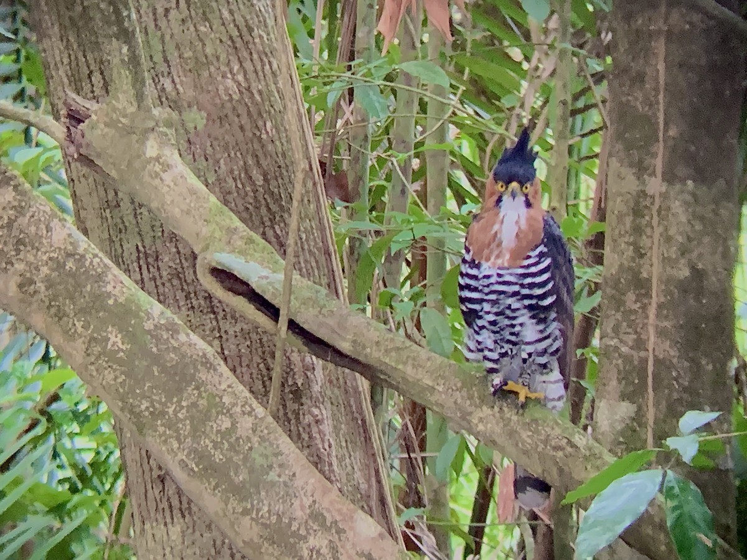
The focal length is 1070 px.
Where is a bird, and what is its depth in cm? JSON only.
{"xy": [518, 295], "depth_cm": 179.6}
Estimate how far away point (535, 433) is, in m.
1.322
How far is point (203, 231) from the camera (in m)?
1.444
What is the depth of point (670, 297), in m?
1.483
